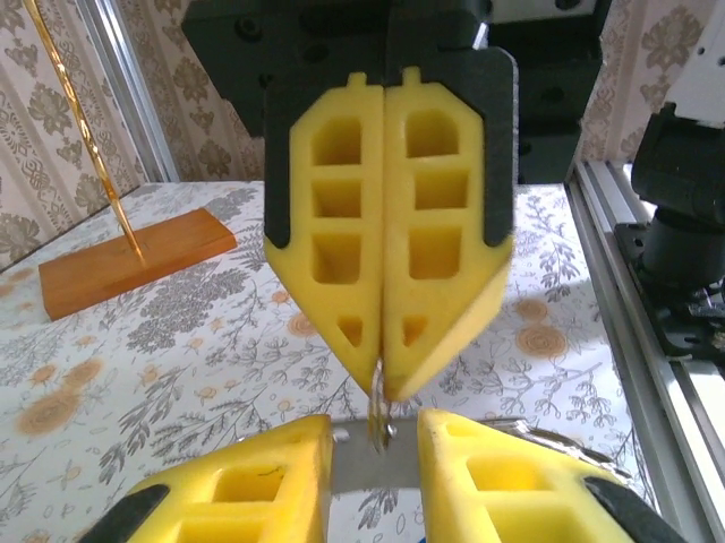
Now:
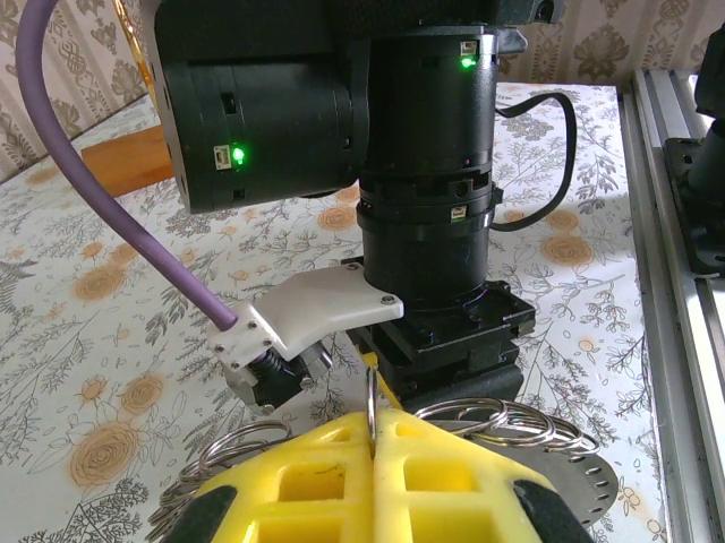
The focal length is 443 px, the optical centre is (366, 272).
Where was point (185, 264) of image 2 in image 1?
[147, 383]
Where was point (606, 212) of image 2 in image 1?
[573, 298]
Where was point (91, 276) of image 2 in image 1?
[40, 405]
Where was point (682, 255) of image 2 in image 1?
[652, 338]
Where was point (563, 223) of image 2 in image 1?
[533, 313]
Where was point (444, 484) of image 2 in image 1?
on the gripper
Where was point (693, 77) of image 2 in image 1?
[627, 166]
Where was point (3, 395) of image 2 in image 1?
out of view
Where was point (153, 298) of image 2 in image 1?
[110, 426]
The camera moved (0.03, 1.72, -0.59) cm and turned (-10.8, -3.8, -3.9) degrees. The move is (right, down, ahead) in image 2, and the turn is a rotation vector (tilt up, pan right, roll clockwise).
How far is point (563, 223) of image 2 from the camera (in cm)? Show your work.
Match in image 1: (533, 313)
Lens distortion: small
Without the rotation = (533, 313) rotated by (10.8, 3.8, 3.9) degrees = (567, 242)
Disparity in y = 242 − 223 = 19 px
Pixels from centre = 242 − 272 = -30 px
Depth = (focal length × move down − pixels from centre × move ahead) / disparity = (443 × 1.72 − (-30) × (-0.59)) / 19 = (761.96 − 17.7) / 19 = 744.26 / 19 = 39.2 cm
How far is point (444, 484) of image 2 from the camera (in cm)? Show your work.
Match in image 1: it moves with the camera, so can't triangulate
Depth by eye ≈ 7.3 cm
